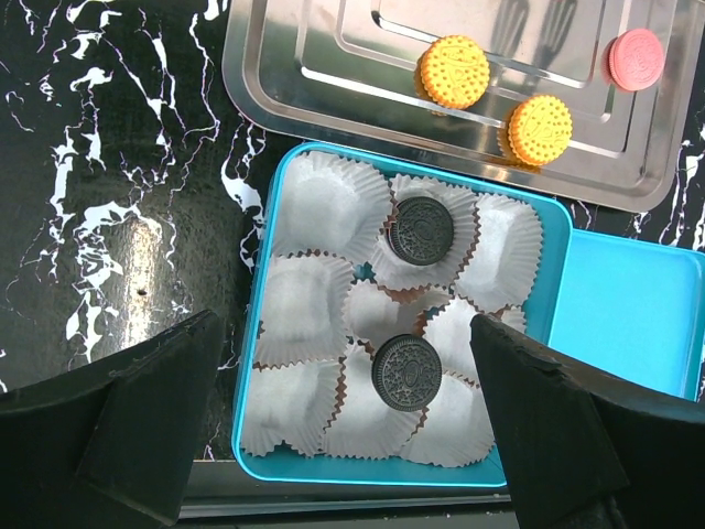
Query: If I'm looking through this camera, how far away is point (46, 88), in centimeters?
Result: 23.8 cm from the camera.
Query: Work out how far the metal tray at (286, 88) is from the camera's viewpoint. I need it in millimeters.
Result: Somewhere near 269 mm.
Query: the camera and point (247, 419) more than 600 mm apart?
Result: No.
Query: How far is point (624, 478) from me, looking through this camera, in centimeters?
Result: Somewhere near 6.9 cm.
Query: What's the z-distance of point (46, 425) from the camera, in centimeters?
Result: It's about 6.3 cm away.
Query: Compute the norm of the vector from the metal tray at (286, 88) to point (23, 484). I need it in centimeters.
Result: About 25.3 cm.
